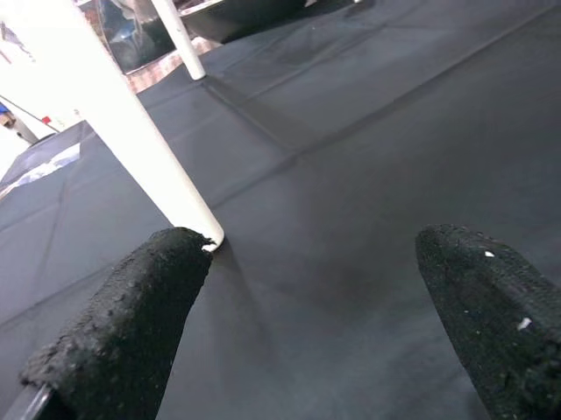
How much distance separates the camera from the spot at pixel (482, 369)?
73 mm

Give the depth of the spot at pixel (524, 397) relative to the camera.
62 mm

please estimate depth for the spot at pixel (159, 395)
71 mm

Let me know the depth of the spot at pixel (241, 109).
442 mm

